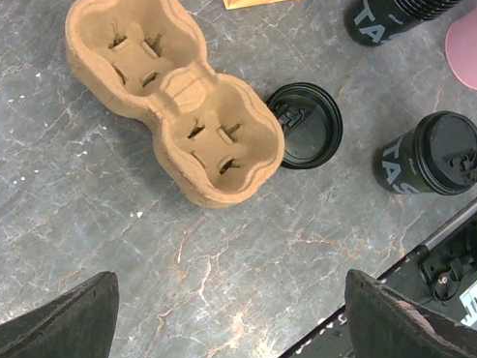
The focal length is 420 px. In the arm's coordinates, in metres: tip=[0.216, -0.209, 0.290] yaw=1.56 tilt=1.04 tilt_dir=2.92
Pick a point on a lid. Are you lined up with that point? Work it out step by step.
Lid: pixel (304, 107)
Spot straight below the gripper: (137, 276)
Offset right in the picture ≈ 0.171 m
Offset up in the picture ≈ 0.182 m
Picture right, in the arm's axes = (cos(yaw), sin(yaw)) = (cos(1.56), sin(1.56)) = (0.011, 1.000)
Picture up, in the arm's axes = (-sin(yaw), cos(yaw)) = (-1.000, 0.011)
Move = offset right × picture right + offset up × picture up = 0.171 × (0.011, 1.000) + 0.182 × (-1.000, 0.011) = (-0.180, 0.173) m
New position = tip + move = (0.216, -0.209) + (-0.180, 0.173) = (0.036, -0.036) m
Length of the move = √((-0.180)² + 0.173²) = 0.250 m
Lined up (within 0.02 m)? 0.250 ≥ 0.02, so no
